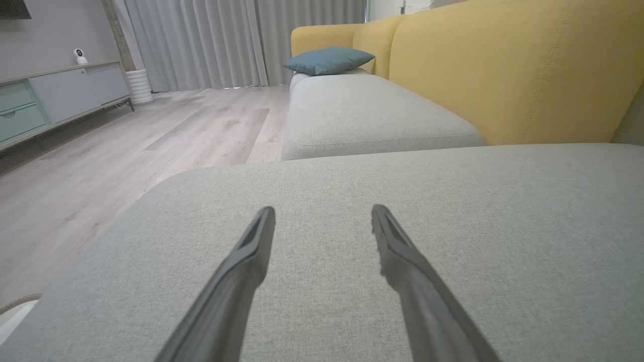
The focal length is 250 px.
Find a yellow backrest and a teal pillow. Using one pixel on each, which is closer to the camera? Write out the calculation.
Yellow backrest: pixel (529, 64), depth ≈ 55.7 cm
Teal pillow: pixel (332, 61), depth ≈ 157.3 cm
Comparison: 55.7 < 157.3
Closer: yellow backrest
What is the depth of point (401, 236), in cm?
8.7
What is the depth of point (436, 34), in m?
0.95
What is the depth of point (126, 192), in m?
1.12
